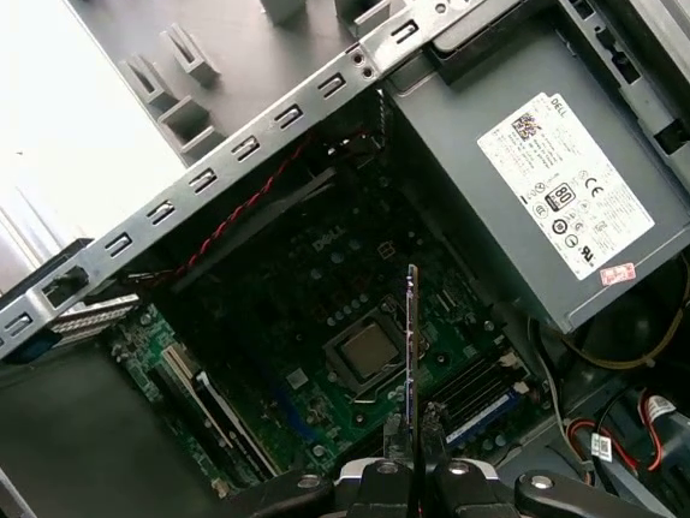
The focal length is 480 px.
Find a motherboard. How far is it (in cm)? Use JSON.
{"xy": [281, 352], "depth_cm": 35.3}
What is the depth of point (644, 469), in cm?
27.9
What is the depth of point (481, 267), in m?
0.33
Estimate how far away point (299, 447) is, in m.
0.34
